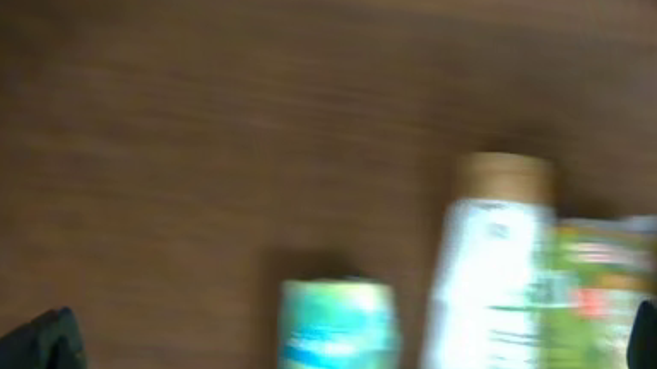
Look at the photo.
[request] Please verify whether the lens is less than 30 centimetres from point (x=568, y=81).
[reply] no
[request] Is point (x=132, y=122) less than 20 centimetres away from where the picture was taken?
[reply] no
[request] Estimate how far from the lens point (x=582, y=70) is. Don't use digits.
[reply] thirty-seven centimetres
